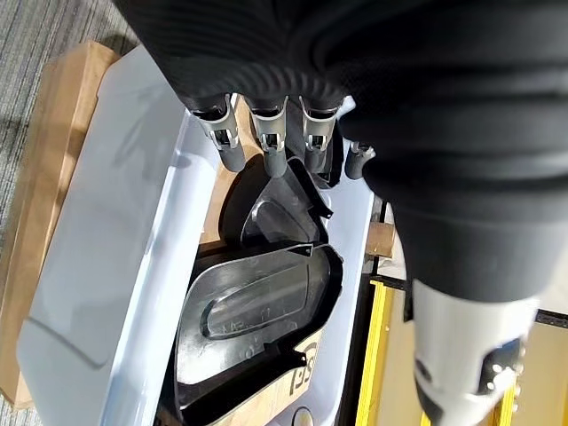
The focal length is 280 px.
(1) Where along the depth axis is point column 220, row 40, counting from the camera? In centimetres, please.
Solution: I'd estimate 6.8 centimetres.
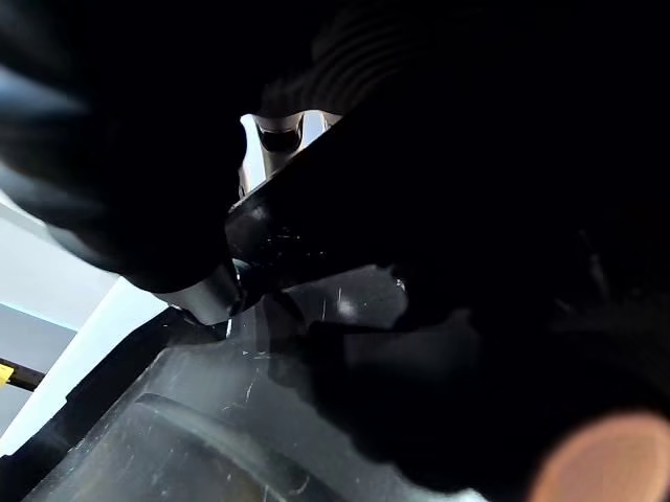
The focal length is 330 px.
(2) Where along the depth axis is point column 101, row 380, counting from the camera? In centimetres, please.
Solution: I'd estimate 22.5 centimetres.
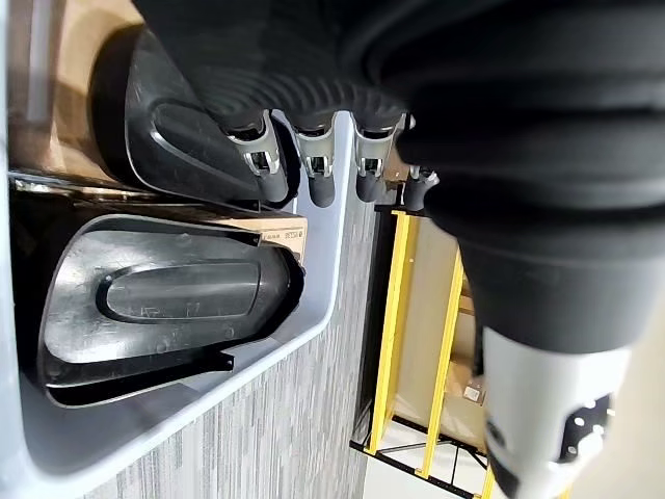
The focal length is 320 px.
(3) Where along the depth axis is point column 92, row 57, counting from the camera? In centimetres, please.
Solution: I'd estimate 22.2 centimetres.
